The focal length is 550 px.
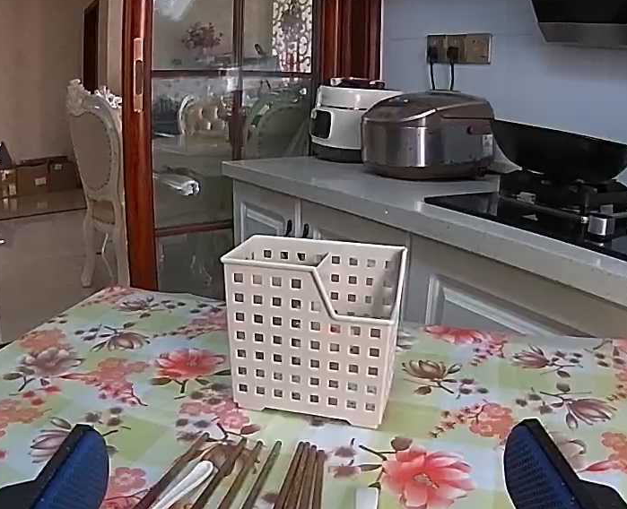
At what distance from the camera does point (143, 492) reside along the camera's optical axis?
0.38 metres

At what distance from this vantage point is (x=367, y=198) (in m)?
1.09

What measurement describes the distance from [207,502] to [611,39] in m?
1.21

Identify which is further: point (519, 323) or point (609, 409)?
point (519, 323)

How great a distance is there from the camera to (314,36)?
184.1 cm

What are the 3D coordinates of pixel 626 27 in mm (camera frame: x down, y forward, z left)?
(-502, 991, -676)

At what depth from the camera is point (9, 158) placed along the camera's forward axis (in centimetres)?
536.7

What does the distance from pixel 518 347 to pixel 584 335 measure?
5.92 inches

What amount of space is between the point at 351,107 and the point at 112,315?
3.455ft

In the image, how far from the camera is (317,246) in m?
0.53

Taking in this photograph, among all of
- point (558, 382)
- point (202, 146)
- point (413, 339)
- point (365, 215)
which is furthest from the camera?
point (202, 146)

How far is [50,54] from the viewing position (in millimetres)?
5338

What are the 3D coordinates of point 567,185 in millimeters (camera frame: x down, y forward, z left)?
(-134, 962, -477)

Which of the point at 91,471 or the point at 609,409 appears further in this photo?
the point at 609,409

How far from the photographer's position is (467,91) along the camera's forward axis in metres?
1.55

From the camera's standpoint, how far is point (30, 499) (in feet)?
0.28

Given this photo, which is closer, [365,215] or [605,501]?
[605,501]

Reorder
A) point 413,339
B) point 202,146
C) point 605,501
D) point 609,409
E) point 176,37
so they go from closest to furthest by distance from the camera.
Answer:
point 605,501
point 609,409
point 413,339
point 176,37
point 202,146

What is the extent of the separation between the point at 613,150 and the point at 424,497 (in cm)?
76.2

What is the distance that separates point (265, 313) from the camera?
470mm

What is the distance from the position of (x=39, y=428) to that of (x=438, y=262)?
70.6 cm

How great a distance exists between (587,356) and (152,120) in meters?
1.41

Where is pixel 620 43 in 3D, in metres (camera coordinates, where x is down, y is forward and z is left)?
(-0.480, 1.037, -0.682)
